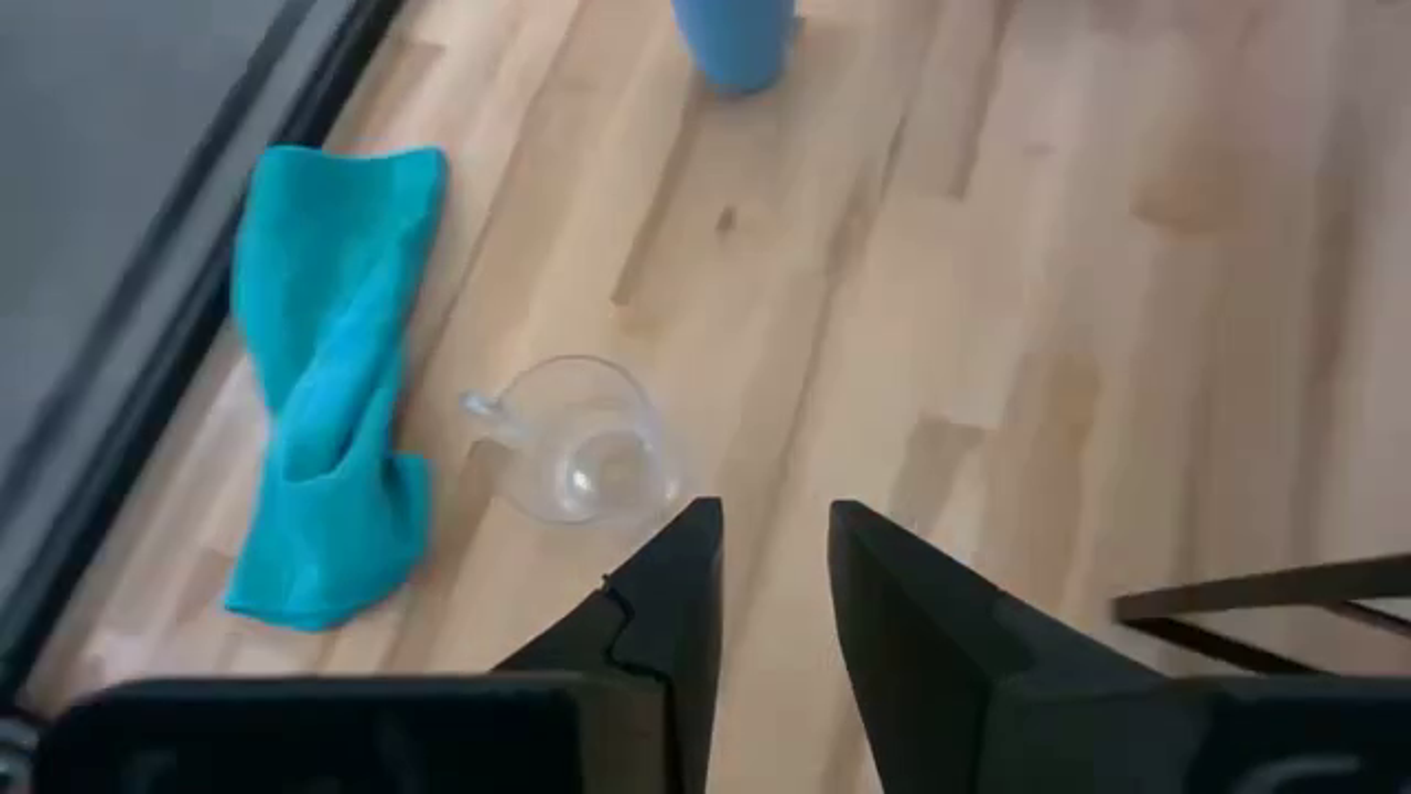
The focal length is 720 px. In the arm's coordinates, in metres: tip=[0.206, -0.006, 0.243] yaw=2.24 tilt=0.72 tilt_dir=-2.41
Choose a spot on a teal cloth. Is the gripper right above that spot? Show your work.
Teal cloth: at (336, 234)
Spot straight below the gripper: (767, 635)
Error right in the picture ~ -0.250 m
Error up in the picture ~ 0.229 m
Picture right, in the arm's axes = (cos(yaw), sin(yaw)) = (cos(2.24), sin(2.24)) = (-0.620, 0.784)
Picture up, in the arm's axes = (-sin(yaw), cos(yaw)) = (-0.784, -0.620)
Move = error right * picture right + error up * picture up = -0.250 * (-0.620, 0.784) + 0.229 * (-0.784, -0.620) = (-0.025, -0.338) m
Goal = tip + move = (0.206, -0.006) + (-0.025, -0.338) = (0.181, -0.344) m
Length of the move = sqrt((-0.025)**2 + (-0.338)**2) = 0.339 m
Lined up (within 0.02 m)? 0.339 >= 0.02, so no
